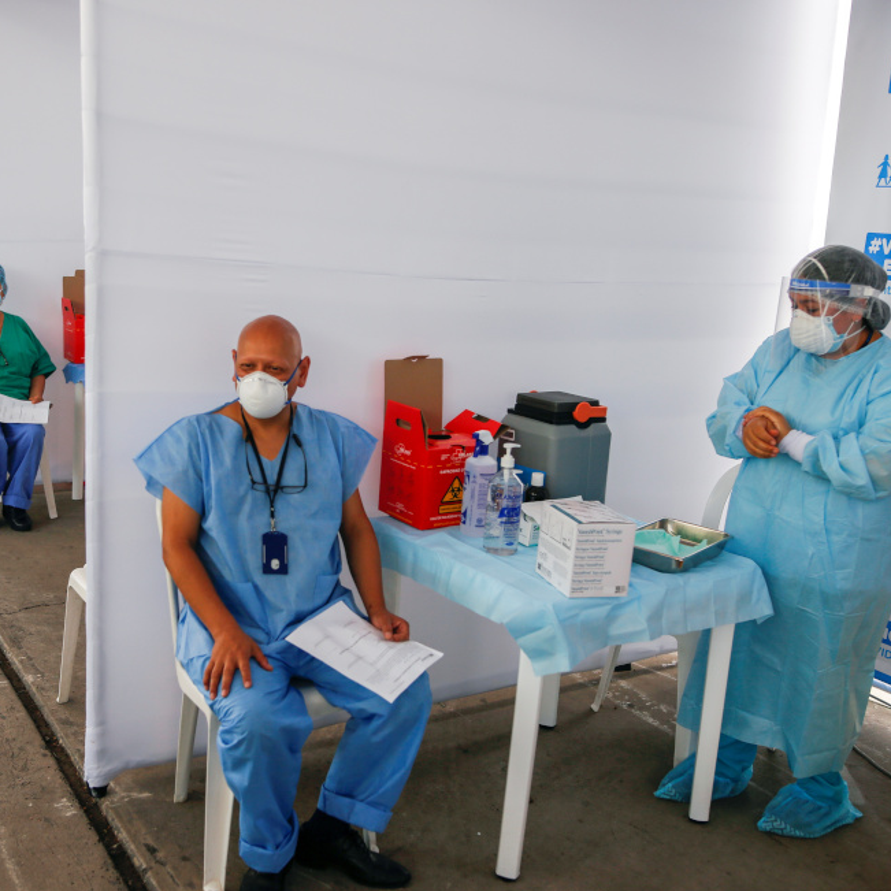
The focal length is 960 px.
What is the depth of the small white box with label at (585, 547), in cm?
199.9
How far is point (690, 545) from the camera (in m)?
2.27
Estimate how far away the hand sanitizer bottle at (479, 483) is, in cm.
234.4
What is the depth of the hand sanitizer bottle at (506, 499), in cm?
226.8
